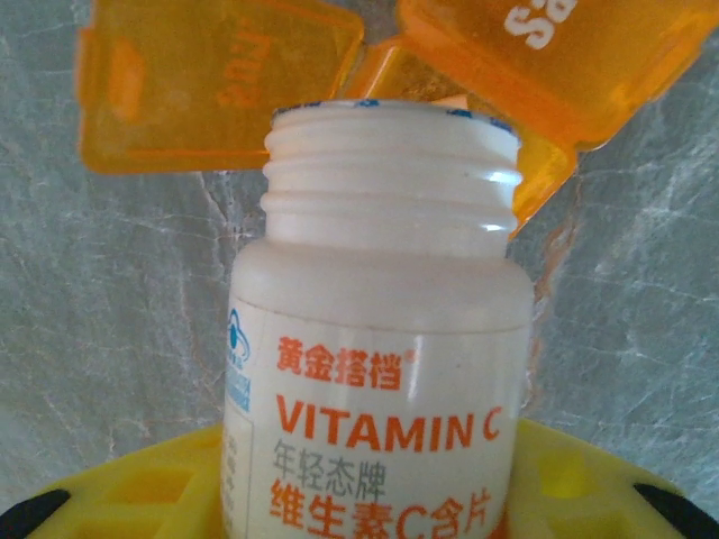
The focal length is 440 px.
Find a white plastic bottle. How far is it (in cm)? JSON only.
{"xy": [380, 308], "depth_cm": 5.4}
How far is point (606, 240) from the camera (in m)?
0.099
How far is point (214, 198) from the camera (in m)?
0.122
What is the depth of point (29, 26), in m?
0.109
